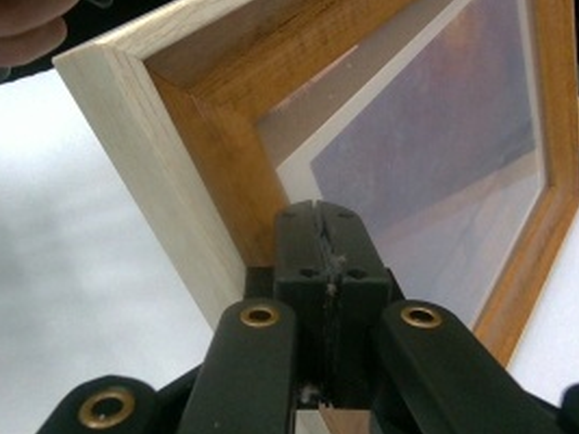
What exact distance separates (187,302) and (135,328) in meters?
0.031

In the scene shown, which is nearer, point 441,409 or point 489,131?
point 441,409

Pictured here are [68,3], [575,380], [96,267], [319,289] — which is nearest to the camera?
[319,289]

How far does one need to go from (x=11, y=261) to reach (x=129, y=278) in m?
0.081

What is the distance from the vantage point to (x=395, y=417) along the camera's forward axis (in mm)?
70

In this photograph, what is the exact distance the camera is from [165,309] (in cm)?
26.2

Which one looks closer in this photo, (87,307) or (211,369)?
(211,369)

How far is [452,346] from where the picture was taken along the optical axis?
66 mm

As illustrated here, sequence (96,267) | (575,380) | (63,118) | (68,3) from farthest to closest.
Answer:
1. (63,118)
2. (96,267)
3. (575,380)
4. (68,3)

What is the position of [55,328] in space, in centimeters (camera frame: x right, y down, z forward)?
(-13.0, 6.2, 25.3)

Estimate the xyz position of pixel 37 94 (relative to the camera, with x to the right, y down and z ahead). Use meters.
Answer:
(-0.238, -0.116, 0.433)

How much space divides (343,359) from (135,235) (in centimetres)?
24.9

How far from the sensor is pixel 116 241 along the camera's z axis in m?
0.299

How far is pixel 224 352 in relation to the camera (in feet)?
0.208

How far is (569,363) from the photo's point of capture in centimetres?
23.6

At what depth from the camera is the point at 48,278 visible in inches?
10.92

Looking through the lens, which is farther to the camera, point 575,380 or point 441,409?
point 575,380

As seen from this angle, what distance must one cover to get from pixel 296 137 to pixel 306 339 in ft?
0.226

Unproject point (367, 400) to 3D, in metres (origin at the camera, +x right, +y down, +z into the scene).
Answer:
(0.013, 0.031, 0.081)

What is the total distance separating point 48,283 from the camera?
0.276 metres

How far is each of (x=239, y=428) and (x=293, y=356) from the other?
15 mm

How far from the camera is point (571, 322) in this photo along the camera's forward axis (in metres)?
0.252
